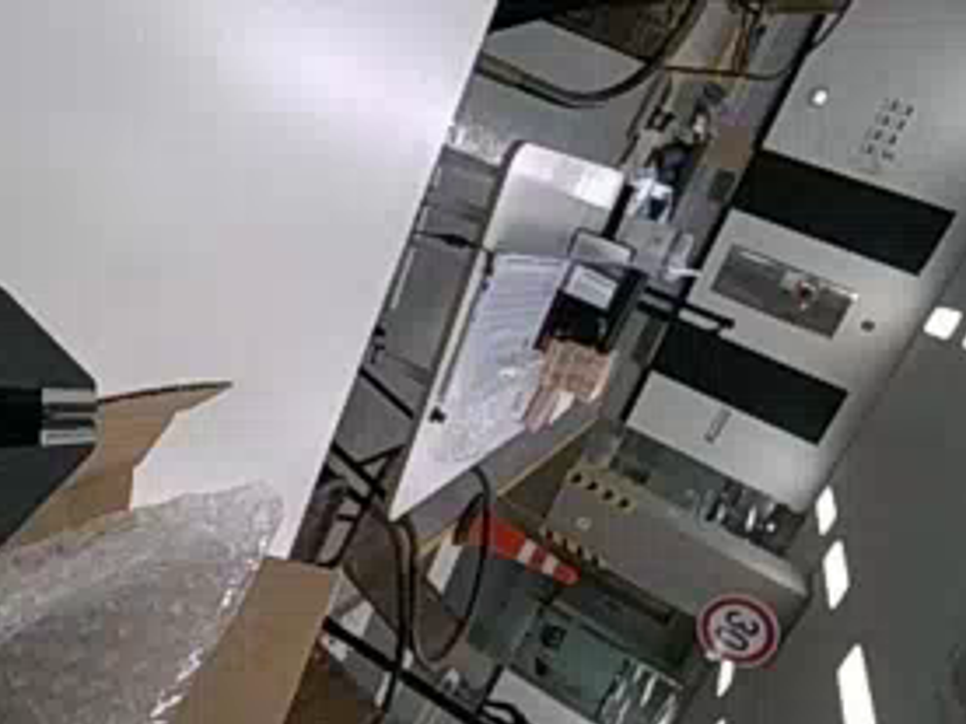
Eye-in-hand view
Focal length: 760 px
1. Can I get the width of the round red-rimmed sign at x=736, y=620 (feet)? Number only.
1.5
